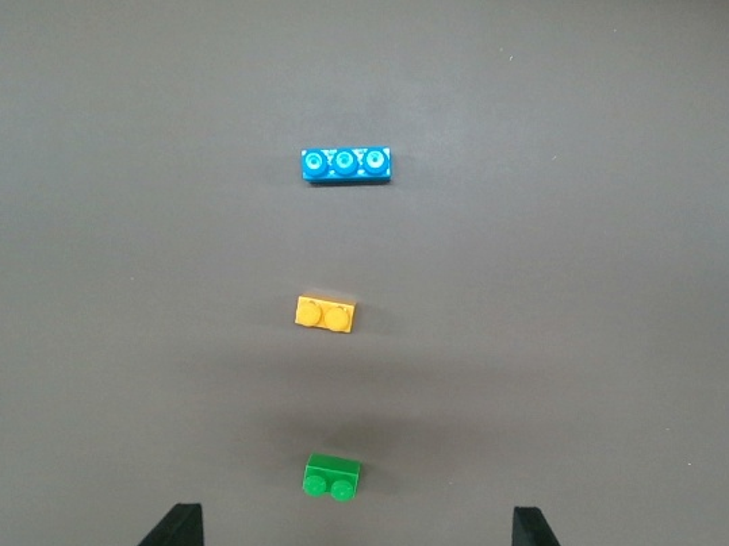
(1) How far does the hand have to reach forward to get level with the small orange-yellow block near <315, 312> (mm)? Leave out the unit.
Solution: 414
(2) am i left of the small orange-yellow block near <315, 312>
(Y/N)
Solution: N
